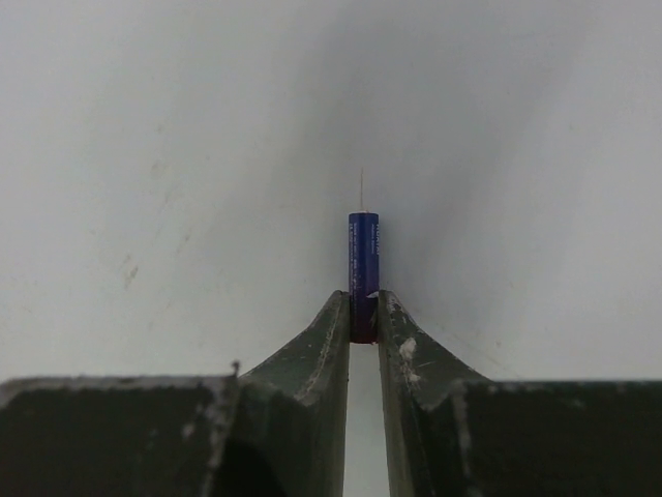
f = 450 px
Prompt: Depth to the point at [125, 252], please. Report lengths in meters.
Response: 0.19 meters.

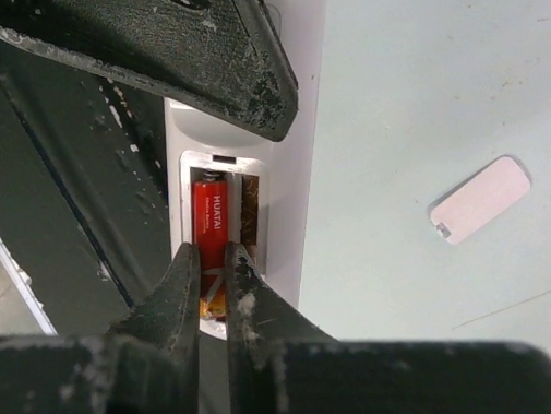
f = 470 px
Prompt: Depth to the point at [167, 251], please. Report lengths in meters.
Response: 0.31 meters.

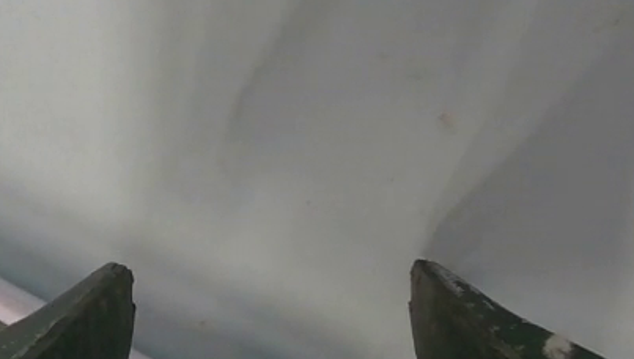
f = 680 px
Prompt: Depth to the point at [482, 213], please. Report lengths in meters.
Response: 0.14 meters.

